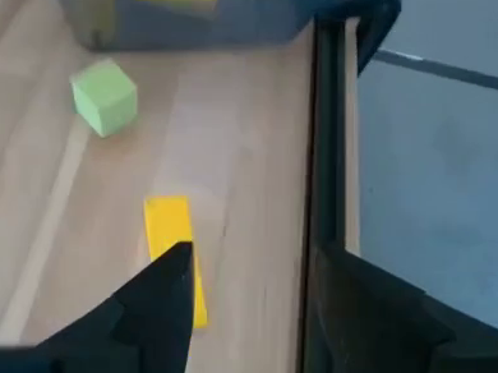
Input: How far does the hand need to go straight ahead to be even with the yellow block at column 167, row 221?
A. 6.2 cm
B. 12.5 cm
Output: B
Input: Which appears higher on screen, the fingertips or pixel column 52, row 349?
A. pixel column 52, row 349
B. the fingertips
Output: B
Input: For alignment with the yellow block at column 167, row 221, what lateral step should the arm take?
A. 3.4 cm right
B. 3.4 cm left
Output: B
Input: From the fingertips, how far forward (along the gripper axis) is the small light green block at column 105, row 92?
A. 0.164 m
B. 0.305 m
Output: A
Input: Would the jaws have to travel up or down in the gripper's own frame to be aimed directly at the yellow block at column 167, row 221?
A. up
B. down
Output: B
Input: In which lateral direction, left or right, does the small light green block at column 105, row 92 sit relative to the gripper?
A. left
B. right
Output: A
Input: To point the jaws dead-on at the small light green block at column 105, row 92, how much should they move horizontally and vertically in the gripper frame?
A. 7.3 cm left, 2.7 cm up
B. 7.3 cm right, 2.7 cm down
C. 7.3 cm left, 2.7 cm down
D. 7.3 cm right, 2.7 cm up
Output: A
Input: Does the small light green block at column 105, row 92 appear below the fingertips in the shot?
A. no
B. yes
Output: A
